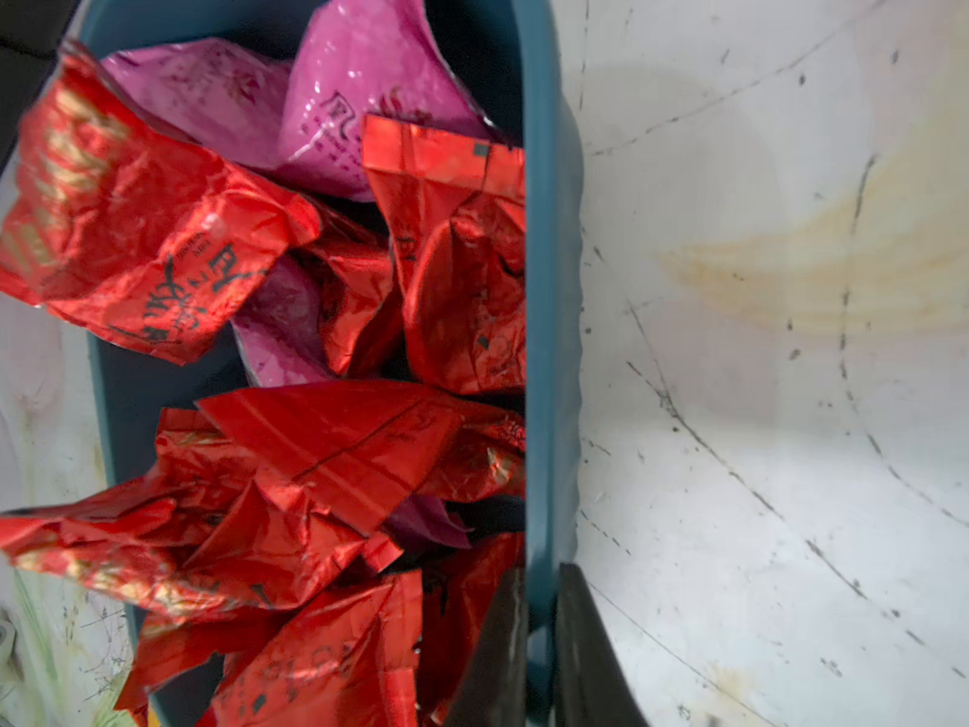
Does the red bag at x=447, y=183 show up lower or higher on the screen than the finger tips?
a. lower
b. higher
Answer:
b
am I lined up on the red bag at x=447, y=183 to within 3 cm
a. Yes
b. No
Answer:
b
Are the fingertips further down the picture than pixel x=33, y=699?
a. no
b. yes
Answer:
a
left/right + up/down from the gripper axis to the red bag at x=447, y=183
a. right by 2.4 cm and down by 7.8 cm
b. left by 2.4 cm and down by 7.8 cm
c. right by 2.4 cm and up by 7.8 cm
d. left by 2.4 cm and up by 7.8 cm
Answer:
d
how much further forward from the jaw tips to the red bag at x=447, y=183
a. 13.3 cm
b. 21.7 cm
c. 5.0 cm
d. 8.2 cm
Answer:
c
